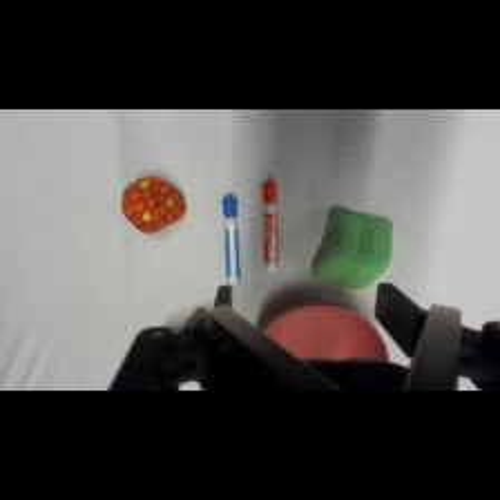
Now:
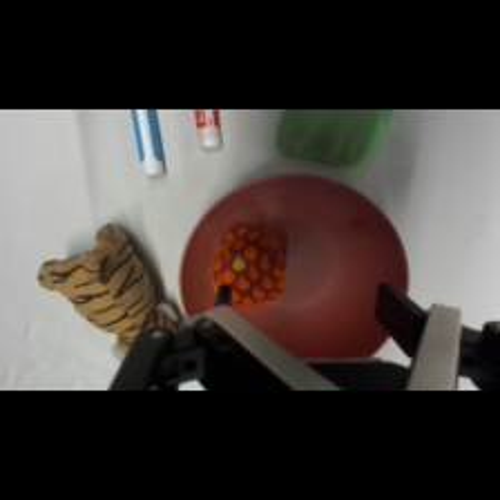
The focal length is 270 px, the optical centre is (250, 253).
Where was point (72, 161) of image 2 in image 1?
[179, 270]
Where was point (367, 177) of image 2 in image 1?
[366, 292]
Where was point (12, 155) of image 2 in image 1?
[139, 264]
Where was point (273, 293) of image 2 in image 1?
hidden
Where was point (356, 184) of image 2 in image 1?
[359, 295]
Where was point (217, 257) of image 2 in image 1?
hidden
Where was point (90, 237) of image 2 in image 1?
[182, 316]
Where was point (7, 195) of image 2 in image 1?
[130, 287]
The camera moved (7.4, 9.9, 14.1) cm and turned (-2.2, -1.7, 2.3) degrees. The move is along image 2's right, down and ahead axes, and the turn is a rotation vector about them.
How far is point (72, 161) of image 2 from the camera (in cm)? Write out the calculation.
Match in image 1: (179, 270)
Lens distortion: small
Corrected for the turn = (179, 270) rotated by (2.2, 1.7, -2.3) degrees = (188, 262)
Disparity in x = 188 − 72 = 116 px
Pixels from centre = 188 − 250 = -62 px
Depth = (focal length × move right − pixels from centre × move ahead) ÷ disparity = (270 × 7.4 − (-62) × 14.1) ÷ 116 = (1998 − (-874.2)) ÷ 116 = 2872.2 ÷ 116 = 24.8 cm
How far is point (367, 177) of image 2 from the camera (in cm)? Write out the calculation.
Match in image 1: (366, 292)
Lens distortion: small
Corrected for the turn = (366, 292) rotated by (2.2, 1.7, -2.3) degrees = (376, 277)
Disparity in y = 277 − 177 = 100 px
Pixels from centre = 277 − 253 = 24 px
Depth = (focal length × move down − pixels from centre × move ahead) ÷ disparity = (270 × 9.9 − 24 × 14.1) ÷ 100 = (2673 − 338.4) ÷ 100 = 2334.6 ÷ 100 = 23.3 cm
